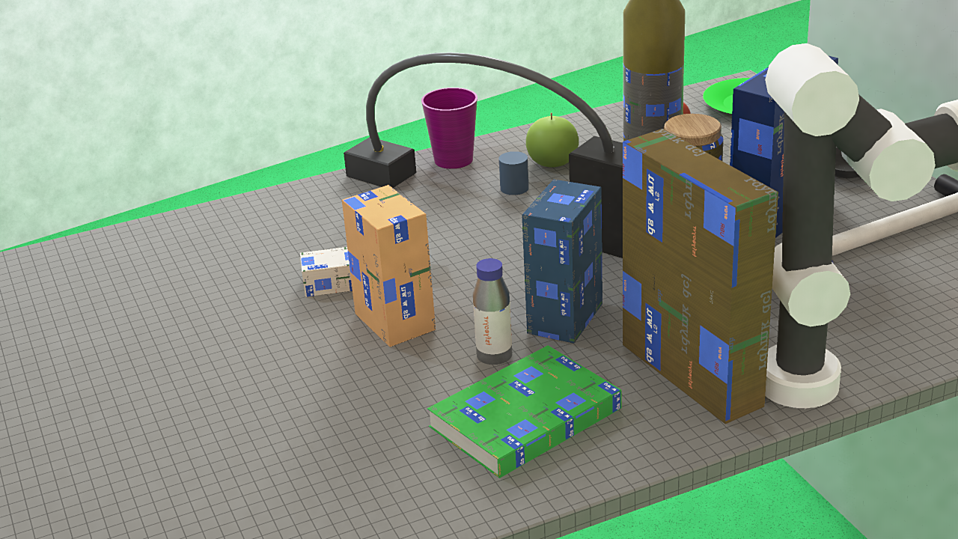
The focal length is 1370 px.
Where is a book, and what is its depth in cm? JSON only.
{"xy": [524, 410], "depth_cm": 151.1}
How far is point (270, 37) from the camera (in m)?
3.975
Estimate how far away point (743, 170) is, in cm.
181.1
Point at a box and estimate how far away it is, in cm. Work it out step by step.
Pixel: (389, 264)
Endpoints: (381, 187), (399, 342)
Apparent span = √((399 - 381)² + (342 - 187)²) = 156 px
True span ≈ 19.1 cm
Distance from the camera = focal length × true span / apparent span = 1370 × 19.1 / 156 = 167.7 cm
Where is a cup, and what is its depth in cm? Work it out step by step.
Pixel: (450, 125)
Endpoints: (449, 87), (449, 168)
Apparent span = 168 - 87 = 81 px
True span ≈ 12.6 cm
Distance from the camera = focal length × true span / apparent span = 1370 × 12.6 / 81 = 213.1 cm
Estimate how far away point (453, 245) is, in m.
1.886
